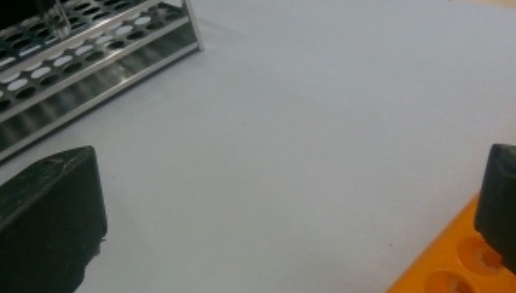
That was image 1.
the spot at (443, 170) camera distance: 0.246 m
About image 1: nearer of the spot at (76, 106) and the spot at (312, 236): the spot at (312, 236)
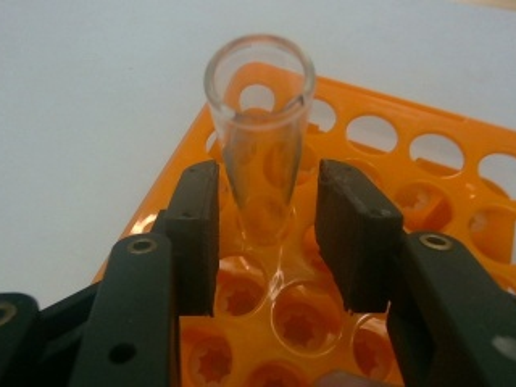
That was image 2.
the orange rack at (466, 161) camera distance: 0.121 m
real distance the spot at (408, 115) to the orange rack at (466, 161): 0.025 m
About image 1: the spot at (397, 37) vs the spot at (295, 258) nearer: the spot at (295, 258)
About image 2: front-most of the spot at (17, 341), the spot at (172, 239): the spot at (17, 341)
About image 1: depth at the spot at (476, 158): 0.249 m
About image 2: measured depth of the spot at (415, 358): 0.066 m
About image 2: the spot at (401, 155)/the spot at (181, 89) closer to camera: the spot at (401, 155)
